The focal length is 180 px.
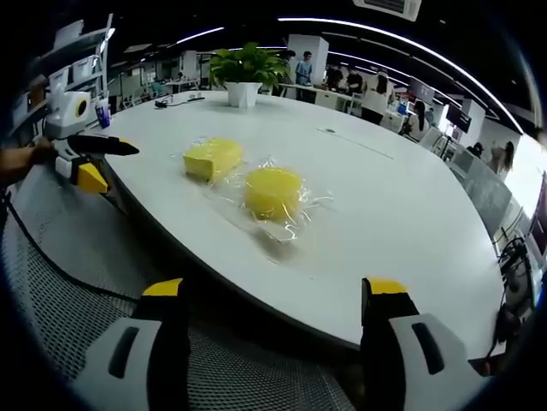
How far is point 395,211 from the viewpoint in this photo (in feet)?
0.928

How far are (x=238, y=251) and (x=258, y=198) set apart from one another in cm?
7.2

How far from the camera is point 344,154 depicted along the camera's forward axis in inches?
17.23

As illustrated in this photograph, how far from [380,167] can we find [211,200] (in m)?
0.421

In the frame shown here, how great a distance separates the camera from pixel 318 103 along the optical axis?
9.262ft

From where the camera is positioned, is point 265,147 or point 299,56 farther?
point 299,56

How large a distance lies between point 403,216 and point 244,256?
0.947 ft

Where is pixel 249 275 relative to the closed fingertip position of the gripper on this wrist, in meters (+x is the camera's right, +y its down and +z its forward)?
(-0.038, 0.021, 0.048)

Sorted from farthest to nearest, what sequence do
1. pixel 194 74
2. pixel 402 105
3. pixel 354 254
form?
1. pixel 194 74
2. pixel 402 105
3. pixel 354 254

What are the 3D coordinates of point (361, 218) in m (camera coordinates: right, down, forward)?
(0.134, 0.026, 0.258)

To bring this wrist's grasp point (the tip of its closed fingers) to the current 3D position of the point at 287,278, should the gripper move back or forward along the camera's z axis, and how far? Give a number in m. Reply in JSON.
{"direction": "forward", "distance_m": 0.050}

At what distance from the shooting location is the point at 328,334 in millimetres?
132

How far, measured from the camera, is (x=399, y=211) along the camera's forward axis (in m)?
0.282

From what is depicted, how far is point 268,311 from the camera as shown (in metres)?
0.153

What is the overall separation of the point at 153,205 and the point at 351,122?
879 mm

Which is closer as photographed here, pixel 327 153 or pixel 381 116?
pixel 327 153

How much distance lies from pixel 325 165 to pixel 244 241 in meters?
0.254

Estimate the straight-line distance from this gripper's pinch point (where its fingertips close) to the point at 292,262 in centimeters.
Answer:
6.7

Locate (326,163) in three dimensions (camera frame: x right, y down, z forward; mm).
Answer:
(112, -84, 381)

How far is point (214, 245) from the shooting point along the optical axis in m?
0.199

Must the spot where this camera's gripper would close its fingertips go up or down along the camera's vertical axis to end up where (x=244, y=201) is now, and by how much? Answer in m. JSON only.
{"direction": "up", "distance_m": 0.056}

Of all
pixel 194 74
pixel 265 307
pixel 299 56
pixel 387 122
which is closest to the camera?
pixel 265 307

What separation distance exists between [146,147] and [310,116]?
0.658 metres

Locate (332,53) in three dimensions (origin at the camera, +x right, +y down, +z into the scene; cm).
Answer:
(194.5, -507.2, 436.5)

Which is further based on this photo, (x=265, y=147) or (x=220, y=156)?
(x=265, y=147)

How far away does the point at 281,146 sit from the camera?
1.399 feet

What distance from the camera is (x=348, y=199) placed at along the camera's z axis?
0.963 ft
